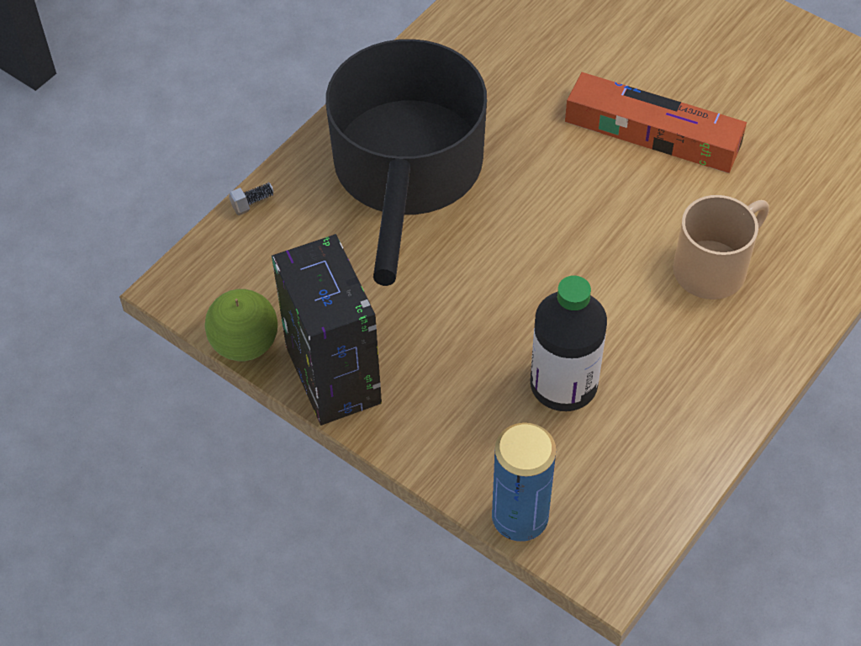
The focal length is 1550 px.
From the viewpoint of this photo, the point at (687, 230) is 1.60 metres away.
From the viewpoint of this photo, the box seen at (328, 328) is 1.39 metres away.
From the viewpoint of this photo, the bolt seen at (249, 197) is 1.65 metres away.
